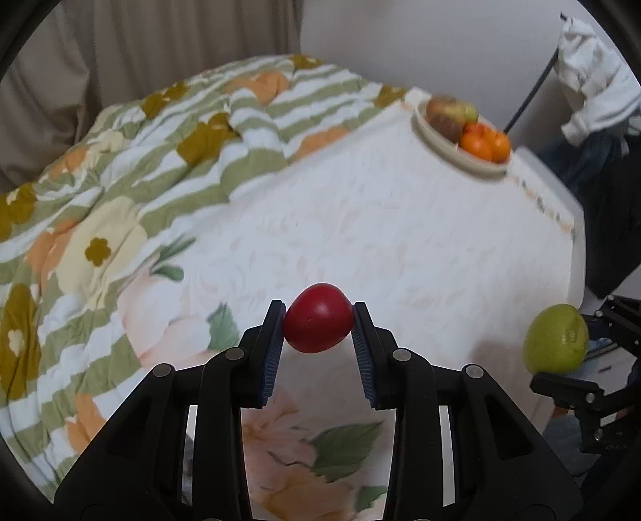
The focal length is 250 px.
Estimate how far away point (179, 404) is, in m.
0.057
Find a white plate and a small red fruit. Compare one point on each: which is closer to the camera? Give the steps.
White plate: pixel (450, 150), depth ≈ 30.4 cm
Small red fruit: pixel (319, 319), depth ≈ 10.3 cm
Depths: 10.3 < 30.4
Closer to the camera: small red fruit
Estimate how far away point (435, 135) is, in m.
0.307
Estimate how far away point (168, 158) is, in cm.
51.0
